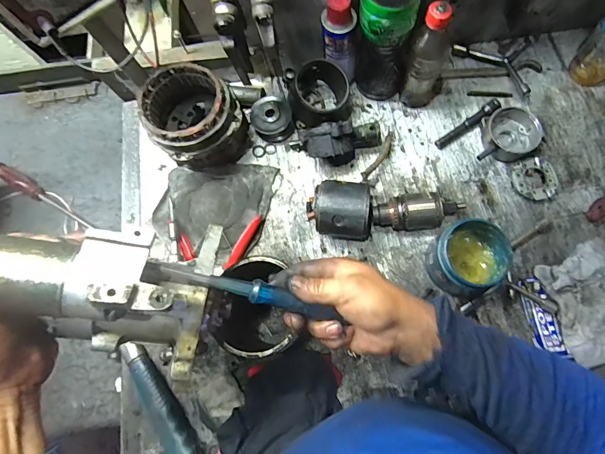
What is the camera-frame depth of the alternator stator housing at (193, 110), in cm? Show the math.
Edge pixels: (139, 117), (246, 117)
Physical span across the view ≈ 16.2 cm
Span in the image = 246 - 139 = 107 px
Focal length ≈ 360 px
Distance = focal length · physical span / span in the image = 360 · 16.2 / 107 = 54.5 cm
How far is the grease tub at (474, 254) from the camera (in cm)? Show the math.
Edge pixels: (426, 259), (513, 259)
Physical span across the view ≈ 11.8 cm
Span in the image = 513 - 426 = 87 px
Distance = focal length · physical span / span in the image = 360 · 11.8 / 87 = 48.8 cm
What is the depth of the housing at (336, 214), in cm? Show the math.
Edge pixels: (307, 209), (372, 209)
Physical span across the view ≈ 9.5 cm
Span in the image = 372 - 307 = 65 px
Distance = focal length · physical span / span in the image = 360 · 9.5 / 65 = 52.6 cm
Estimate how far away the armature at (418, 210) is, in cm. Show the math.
Edge pixels: (372, 216), (465, 207)
Physical span across the view ≈ 14.0 cm
Span in the image = √((465 - 372)² + (216 - 207)²) = 93 px
Distance = focal length · physical span / span in the image = 360 · 14.0 / 93 = 54.2 cm
